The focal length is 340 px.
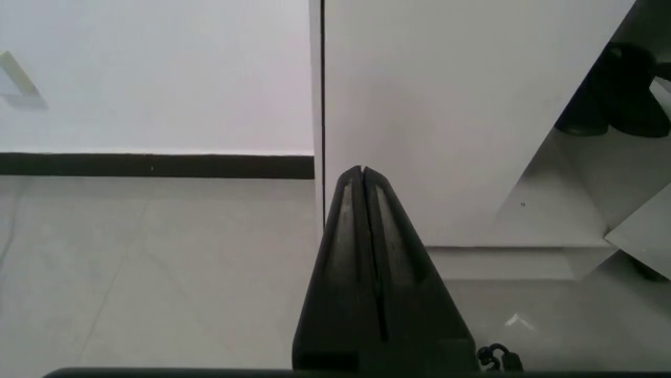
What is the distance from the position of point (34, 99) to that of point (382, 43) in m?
0.59

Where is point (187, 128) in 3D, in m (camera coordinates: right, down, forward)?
(-0.245, -0.110, 0.578)

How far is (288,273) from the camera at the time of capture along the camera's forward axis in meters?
0.56

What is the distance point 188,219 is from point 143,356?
0.731 feet

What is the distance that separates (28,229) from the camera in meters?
0.59

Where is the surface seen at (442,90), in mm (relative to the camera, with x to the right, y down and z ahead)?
(89, -83, 273)

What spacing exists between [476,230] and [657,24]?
1.057 feet

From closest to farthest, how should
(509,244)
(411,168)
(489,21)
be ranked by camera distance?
1. (489,21)
2. (411,168)
3. (509,244)

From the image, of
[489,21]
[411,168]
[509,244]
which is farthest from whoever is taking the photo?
[509,244]

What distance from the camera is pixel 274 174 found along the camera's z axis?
2.122 ft

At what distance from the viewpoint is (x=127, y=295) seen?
53.0cm

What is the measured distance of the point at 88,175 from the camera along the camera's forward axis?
647 mm

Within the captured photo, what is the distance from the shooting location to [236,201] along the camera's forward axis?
2.067 ft

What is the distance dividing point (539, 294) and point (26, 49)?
2.821ft

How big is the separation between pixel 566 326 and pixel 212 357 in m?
0.54

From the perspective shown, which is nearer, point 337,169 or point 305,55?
point 337,169

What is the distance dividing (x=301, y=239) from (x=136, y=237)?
0.28m

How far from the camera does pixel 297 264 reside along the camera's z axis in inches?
22.29

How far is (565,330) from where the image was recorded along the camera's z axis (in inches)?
20.74

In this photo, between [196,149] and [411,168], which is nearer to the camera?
[411,168]

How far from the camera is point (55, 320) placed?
50.8 cm

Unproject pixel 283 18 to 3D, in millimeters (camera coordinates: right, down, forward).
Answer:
(-63, -230, 446)
